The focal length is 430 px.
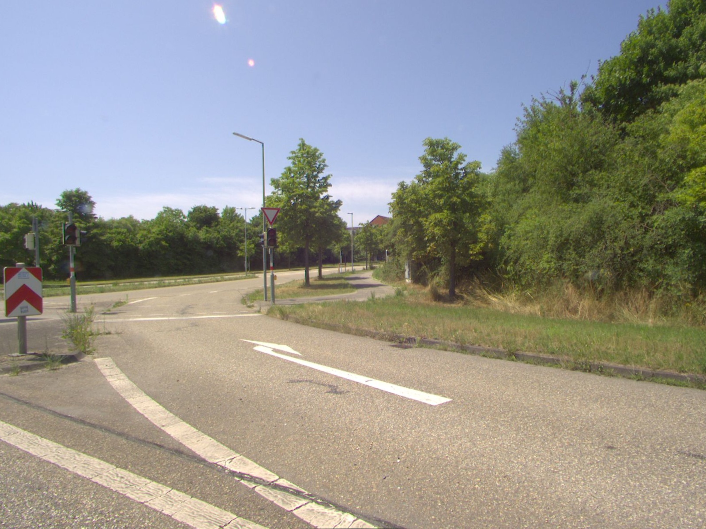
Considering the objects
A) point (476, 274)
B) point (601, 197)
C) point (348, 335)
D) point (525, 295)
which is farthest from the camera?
point (476, 274)

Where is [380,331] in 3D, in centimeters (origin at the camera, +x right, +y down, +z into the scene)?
(62, 147, 979)

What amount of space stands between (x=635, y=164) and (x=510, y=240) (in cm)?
459

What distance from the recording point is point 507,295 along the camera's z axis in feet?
52.1

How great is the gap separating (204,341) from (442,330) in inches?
200

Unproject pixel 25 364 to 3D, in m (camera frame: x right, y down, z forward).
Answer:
(-5.00, 1.47, 6.60)

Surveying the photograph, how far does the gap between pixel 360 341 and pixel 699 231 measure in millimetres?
9762

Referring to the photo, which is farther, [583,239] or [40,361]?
[583,239]

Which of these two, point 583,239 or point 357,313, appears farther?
point 583,239

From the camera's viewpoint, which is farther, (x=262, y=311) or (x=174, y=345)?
(x=262, y=311)

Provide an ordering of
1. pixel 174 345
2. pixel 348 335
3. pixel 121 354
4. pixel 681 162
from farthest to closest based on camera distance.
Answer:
pixel 681 162, pixel 348 335, pixel 174 345, pixel 121 354

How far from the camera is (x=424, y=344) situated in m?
8.67

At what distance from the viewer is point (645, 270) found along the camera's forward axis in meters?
12.0

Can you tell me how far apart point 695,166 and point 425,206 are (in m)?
8.71

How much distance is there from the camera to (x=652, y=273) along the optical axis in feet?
39.3

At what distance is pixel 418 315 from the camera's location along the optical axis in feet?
40.5

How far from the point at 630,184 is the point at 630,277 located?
9.95 ft

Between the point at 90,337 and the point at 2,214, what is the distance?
51.4 m

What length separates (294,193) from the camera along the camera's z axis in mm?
27147

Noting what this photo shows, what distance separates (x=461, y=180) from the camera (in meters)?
17.4

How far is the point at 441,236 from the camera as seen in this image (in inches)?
675

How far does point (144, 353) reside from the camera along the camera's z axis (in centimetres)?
763

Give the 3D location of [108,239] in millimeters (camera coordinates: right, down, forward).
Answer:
(-30016, -2990, 53306)
